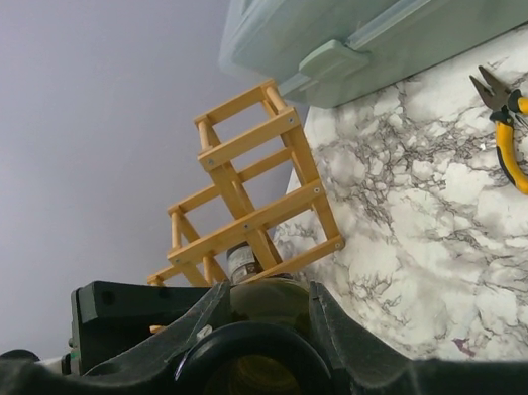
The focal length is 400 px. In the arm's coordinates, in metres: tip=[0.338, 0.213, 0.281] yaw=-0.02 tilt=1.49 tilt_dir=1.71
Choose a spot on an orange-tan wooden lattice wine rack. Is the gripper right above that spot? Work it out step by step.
Orange-tan wooden lattice wine rack: pixel (251, 140)
Where the gripper would land: right of the image
Offset right in the image ≈ -0.195 m
Offset up in the image ≈ 0.272 m
Image right, in the arm's axes = (cos(yaw), sin(yaw)) = (cos(-0.02), sin(-0.02)) = (1.000, -0.020)
Image up, in the arm's axes = (-sin(yaw), cos(yaw)) = (0.020, 1.000)
Move = offset right · image right + offset up · image up = -0.195 · (1.000, -0.020) + 0.272 · (0.020, 1.000) = (-0.190, 0.276) m
Target = tip + move = (0.338, 0.213) + (-0.190, 0.276) = (0.148, 0.489) m
Distance to move = √((-0.190)² + 0.276²) = 0.335 m
Lined up (within 0.02 m)? 0.335 ≥ 0.02, so no
